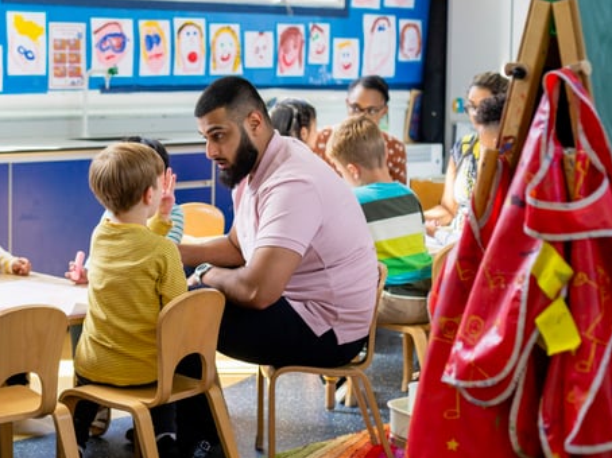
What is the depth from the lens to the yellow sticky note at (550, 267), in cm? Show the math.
Opposite edges: (543, 242), (551, 300)
True span parallel to the image plane ~ 9.0 cm
Span in the image = sqrt((551 - 543)**2 + (300 - 242)**2) = 59 px
Focal length ~ 1290 px
Distance from the camera = focal length * true span / span in the image = 1290 * 9.0 / 59 = 196.8 cm
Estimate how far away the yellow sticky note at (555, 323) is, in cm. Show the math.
Opposite edges: (554, 299), (574, 350)
True span parallel to the image plane ~ 8.5 cm
Span in the image = sqrt((574 - 554)**2 + (350 - 299)**2) = 55 px
Distance from the camera = focal length * true span / span in the image = 1290 * 8.5 / 55 = 199.4 cm
